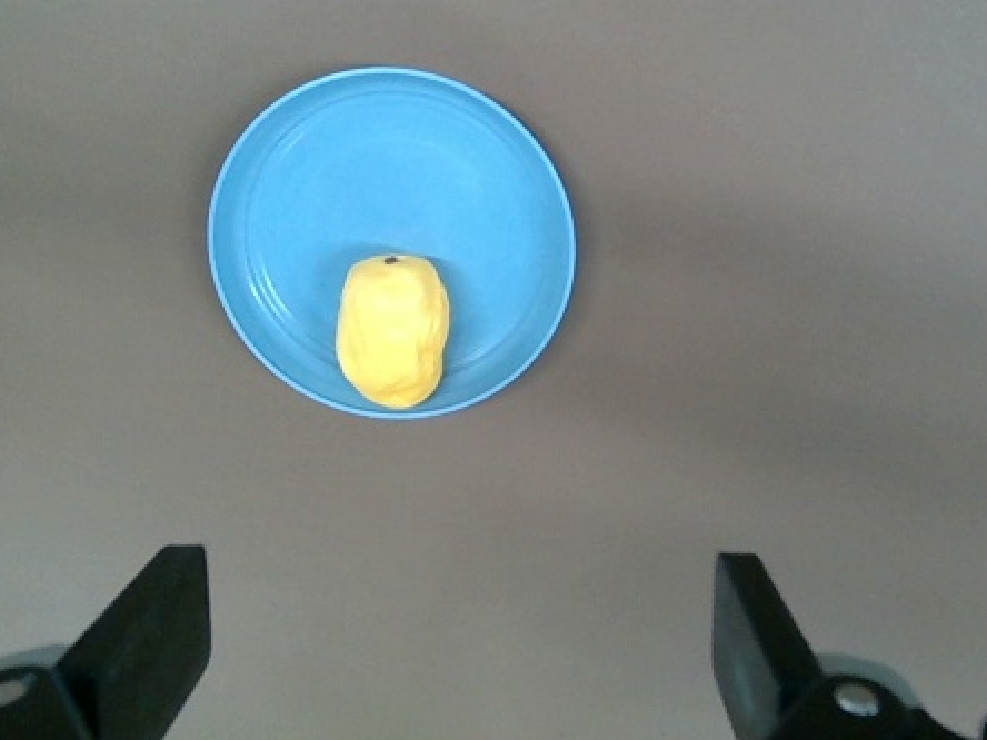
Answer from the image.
The physical width of the potato comes out to 57 mm.
The estimated depth of the potato from the camera is 448 mm.
